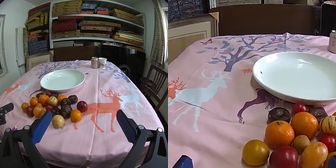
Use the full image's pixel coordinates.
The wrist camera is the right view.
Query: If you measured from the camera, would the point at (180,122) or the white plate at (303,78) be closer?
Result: the point at (180,122)
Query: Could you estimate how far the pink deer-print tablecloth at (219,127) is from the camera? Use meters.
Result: around 0.28 m
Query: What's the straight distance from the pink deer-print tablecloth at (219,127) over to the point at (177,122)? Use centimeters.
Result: around 9 cm
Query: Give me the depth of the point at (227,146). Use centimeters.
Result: around 24 cm
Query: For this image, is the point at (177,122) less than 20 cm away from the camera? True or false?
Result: false
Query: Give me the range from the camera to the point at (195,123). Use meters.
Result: around 0.29 m
